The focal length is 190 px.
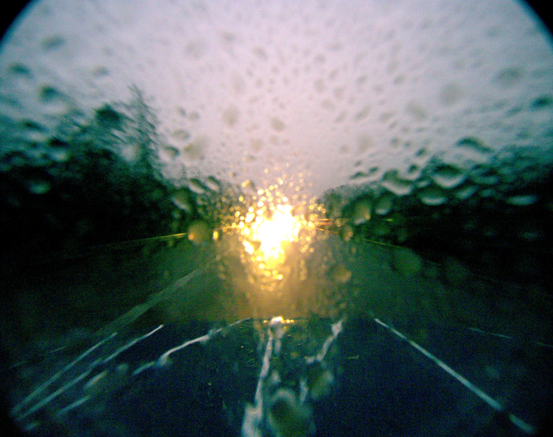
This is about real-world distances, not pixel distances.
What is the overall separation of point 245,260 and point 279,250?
237 centimetres

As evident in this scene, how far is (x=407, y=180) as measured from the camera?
6072 cm

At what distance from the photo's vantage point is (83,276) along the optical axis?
20.9ft

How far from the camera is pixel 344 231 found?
56.4 feet

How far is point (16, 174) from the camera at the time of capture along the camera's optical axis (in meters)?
21.5

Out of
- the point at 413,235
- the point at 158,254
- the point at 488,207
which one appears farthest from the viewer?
the point at 488,207

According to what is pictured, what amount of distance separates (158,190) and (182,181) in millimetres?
48779

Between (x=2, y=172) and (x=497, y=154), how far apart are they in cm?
7995

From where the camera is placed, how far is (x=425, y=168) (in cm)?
6345

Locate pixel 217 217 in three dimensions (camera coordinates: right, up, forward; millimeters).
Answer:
(-10665, 511, 34680)

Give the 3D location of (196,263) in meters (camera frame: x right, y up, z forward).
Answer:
(-3.22, -1.71, 7.74)

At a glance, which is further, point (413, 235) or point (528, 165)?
point (528, 165)

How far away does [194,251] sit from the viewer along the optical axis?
1077 cm

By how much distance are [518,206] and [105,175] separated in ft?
197

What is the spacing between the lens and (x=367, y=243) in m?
12.0

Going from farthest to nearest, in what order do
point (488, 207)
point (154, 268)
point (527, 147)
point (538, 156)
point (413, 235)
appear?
point (527, 147) > point (538, 156) > point (488, 207) > point (413, 235) > point (154, 268)

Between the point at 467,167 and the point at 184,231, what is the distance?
64079mm

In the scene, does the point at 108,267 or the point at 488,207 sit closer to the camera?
the point at 108,267

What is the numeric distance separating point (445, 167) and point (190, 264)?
79.8 m

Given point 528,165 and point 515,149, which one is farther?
point 515,149

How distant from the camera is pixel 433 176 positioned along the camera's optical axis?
139 ft

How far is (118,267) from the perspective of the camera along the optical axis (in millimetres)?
7579

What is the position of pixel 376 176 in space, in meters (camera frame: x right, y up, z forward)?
(33.87, 15.20, 66.87)
